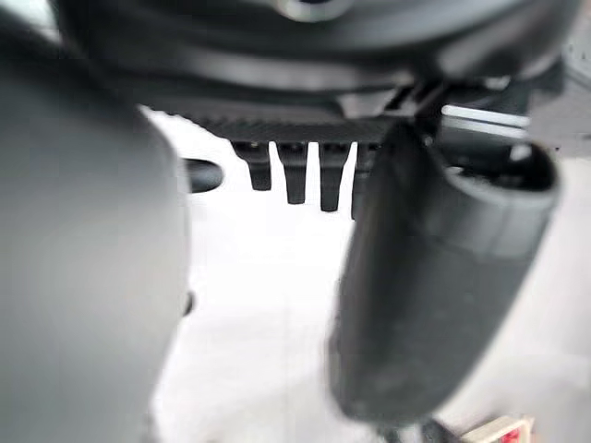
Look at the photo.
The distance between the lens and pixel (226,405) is 611 millimeters.
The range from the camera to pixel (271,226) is 639 millimeters.
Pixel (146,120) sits 170 millimeters from the camera.
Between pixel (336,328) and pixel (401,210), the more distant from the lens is pixel (336,328).
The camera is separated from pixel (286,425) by 679 millimeters.
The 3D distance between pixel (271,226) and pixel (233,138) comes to 551 millimeters.
